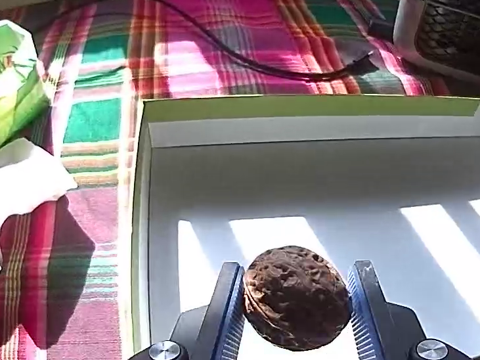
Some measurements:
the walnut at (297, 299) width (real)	2.7 centimeters
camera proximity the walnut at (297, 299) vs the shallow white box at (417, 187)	The walnut
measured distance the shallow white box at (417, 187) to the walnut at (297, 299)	14.6 centimeters
